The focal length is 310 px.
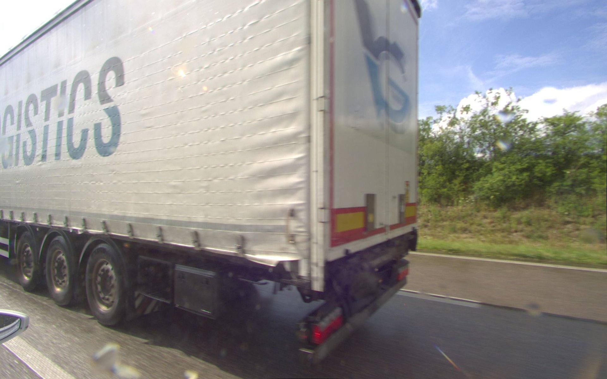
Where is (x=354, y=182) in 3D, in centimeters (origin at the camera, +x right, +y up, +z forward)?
(28, 7, 176)

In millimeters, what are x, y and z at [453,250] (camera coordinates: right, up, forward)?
(3992, -1420, 8292)

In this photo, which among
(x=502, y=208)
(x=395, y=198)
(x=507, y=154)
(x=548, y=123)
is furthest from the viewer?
(x=548, y=123)

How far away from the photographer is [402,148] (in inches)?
111

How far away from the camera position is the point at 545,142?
14798 mm

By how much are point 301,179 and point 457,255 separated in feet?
24.3

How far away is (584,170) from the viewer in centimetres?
1285

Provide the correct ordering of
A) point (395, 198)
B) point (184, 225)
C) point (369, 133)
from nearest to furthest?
point (369, 133)
point (395, 198)
point (184, 225)

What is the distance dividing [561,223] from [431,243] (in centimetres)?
1165

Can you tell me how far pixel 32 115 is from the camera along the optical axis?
4.78 metres

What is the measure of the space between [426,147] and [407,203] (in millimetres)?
1082

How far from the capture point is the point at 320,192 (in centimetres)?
201

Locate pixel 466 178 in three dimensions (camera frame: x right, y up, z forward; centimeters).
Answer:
(823, 83, 1567)

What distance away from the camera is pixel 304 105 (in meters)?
2.07

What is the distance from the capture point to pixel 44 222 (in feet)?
14.6

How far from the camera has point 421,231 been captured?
3.43 metres

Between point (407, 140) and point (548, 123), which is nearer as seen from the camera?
point (407, 140)

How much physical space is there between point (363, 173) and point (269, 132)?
0.74 meters

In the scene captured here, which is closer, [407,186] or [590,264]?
[407,186]

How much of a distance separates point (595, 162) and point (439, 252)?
1025 cm

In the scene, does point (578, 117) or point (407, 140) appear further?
point (578, 117)

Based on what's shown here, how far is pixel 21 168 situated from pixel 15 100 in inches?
45.7

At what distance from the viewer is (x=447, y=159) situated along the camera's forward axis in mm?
16067
